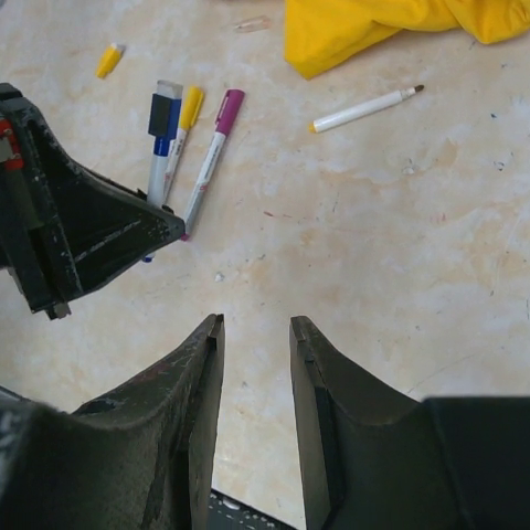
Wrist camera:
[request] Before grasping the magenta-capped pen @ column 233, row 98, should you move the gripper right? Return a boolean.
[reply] False
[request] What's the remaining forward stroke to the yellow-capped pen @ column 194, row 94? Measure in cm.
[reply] 29.7 cm
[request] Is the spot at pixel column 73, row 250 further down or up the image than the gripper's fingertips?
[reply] Up
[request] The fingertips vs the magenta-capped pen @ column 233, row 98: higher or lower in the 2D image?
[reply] Lower
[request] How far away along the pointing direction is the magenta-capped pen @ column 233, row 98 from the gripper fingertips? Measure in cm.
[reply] 27.3 cm
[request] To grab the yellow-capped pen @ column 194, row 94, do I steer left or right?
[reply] Left
